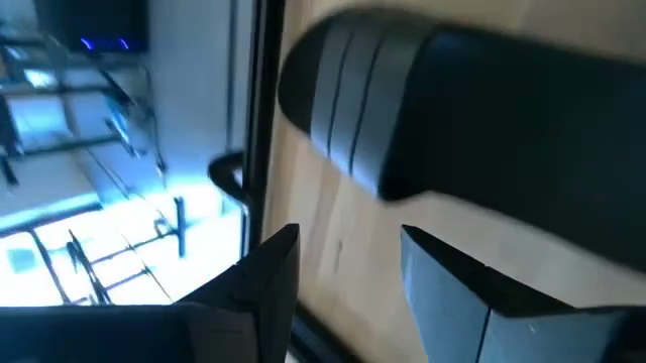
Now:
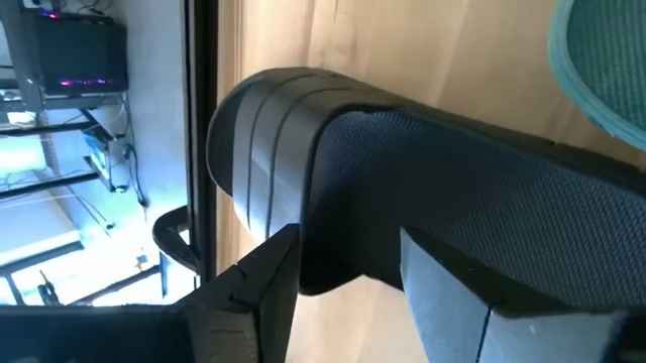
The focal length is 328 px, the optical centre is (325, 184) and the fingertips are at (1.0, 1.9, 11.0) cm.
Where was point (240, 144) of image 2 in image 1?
[326, 77]
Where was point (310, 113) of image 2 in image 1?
[406, 36]
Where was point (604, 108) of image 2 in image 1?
out of view
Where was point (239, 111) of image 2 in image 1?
[325, 44]
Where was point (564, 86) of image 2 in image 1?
out of view
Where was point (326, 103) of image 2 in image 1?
[419, 26]
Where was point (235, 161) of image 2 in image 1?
[317, 95]
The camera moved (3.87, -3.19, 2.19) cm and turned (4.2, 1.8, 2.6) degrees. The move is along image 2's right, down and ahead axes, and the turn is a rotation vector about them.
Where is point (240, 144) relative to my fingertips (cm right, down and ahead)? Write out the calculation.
Match in image 1: (326, 77)
Lens distortion: small
With the camera's turn undone = (326, 77) rotated by (-4.2, -1.8, -2.6) degrees = (312, 103)
Shift in x = 312 - 240 = 72 px
Pixels from centre = 312 - 325 = -13 px
Depth = (focal length × move right - pixels from centre × move ahead) / shift = (328 × 3.87 - (-13) × 2.19) / 72 = (1269.36 - (-28.47)) / 72 = 1297.83 / 72 = 18.0 cm
Right of the camera = (x - centre x) × depth / focal length = (240 - 325) × 18.0 / 328 = -4.7 cm
Down from the camera = (y - centre y) × depth / focal length = (144 - 184) × 18.0 / 328 = -2.2 cm
Offset = (right, down, depth) - fingertips = (-4.7, -2.2, 18.0) - (1.0, 1.9, 11.0) = (-5.7, -4.1, 7.0) cm
Between the fingers? no
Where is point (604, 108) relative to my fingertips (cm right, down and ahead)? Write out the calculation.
Match in image 1: out of view, so can't triangulate
Depth by eye ≈ 9.5 cm
Right of the camera = (x - centre x) × depth / focal length = (604 - 325) × 9.5 / 328 = 8.1 cm
Down from the camera = (y - centre y) × depth / focal length = (108 - 184) × 9.5 / 328 = -2.2 cm
Offset = (right, down, depth) - fingertips = (8.1, -2.2, 9.5) - (1.0, 1.9, 11.0) = (7.1, -4.1, -1.5) cm
Between the fingers? no
